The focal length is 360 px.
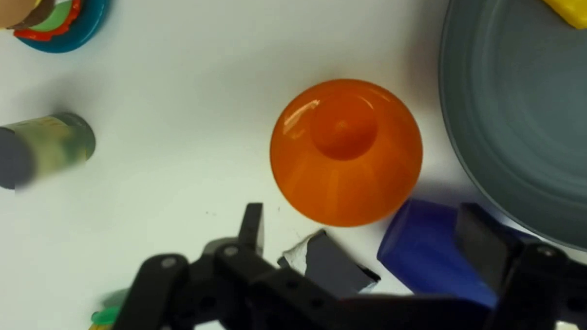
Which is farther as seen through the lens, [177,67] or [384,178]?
[177,67]

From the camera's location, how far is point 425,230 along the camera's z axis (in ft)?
0.748

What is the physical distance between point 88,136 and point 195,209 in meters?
0.101

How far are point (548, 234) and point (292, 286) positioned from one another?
228 mm

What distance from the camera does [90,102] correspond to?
11.01 inches

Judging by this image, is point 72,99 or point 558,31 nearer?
point 558,31

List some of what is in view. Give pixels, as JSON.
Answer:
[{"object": "bigger cup", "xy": [343, 192]}]

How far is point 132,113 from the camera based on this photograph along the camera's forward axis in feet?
0.913

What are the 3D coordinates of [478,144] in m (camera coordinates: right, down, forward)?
(0.125, -0.014, 0.243)

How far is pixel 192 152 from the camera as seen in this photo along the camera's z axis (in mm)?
283

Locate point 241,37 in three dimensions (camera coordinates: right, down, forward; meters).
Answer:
(-0.036, -0.089, 0.250)

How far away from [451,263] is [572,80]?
0.457 feet

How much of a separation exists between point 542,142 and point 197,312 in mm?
246

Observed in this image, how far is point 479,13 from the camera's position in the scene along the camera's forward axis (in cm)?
21.9

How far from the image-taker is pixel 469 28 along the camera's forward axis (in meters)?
0.221

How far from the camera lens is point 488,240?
0.133 meters

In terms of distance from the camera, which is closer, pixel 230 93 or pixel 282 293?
pixel 282 293

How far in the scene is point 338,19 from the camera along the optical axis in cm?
23.9
